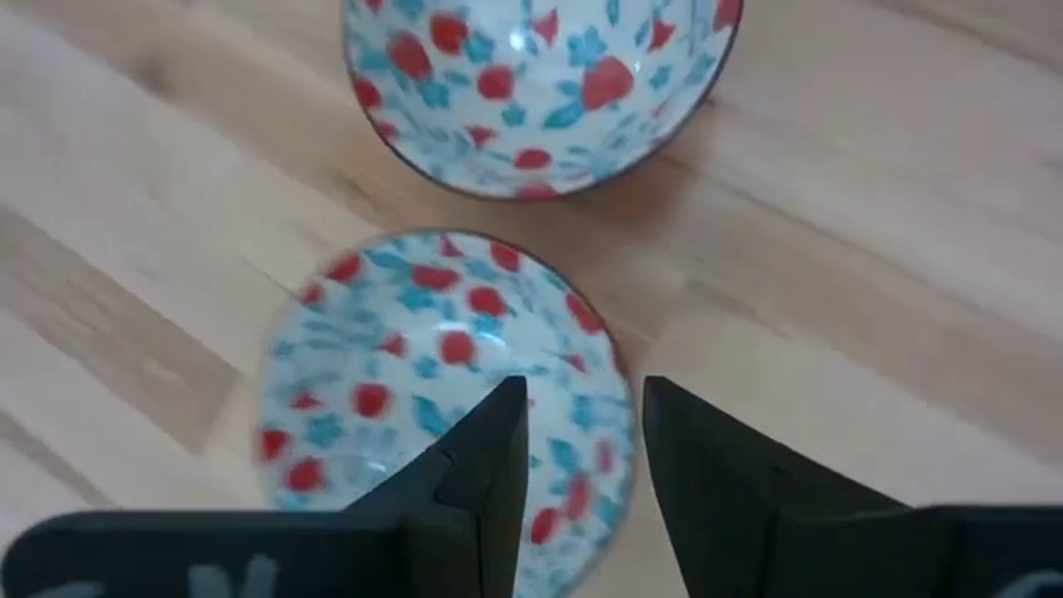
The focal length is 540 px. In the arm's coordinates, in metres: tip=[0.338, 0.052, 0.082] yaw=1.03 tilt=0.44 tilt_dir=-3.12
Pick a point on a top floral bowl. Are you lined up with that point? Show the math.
Top floral bowl: pixel (525, 93)
Going straight down, the gripper lands at: (611, 373)
Gap right in the picture ≈ -0.036 m
Gap up in the picture ≈ 0.099 m
Picture right, in the arm's axes = (cos(yaw), sin(yaw)) = (cos(1.03), sin(1.03)) = (0.515, 0.857)
Picture up, in the arm's axes = (-sin(yaw), cos(yaw)) = (-0.857, 0.515)
Move = gap right * picture right + gap up * picture up = -0.036 * (0.515, 0.857) + 0.099 * (-0.857, 0.515) = (-0.103, 0.020) m
New position = tip + move = (0.338, 0.052) + (-0.103, 0.020) = (0.235, 0.072) m
Distance to move = sqrt((-0.103)^2 + 0.020^2) = 0.105 m
Lined up (within 0.02 m)? 0.105 >= 0.02, so no
